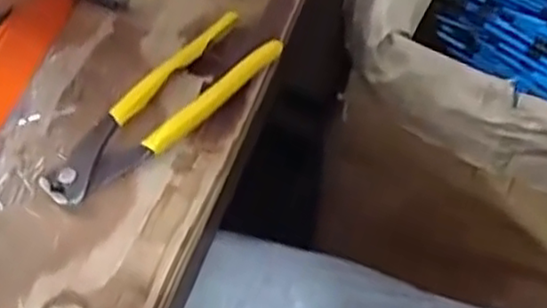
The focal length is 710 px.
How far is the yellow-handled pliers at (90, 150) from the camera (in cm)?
42.3
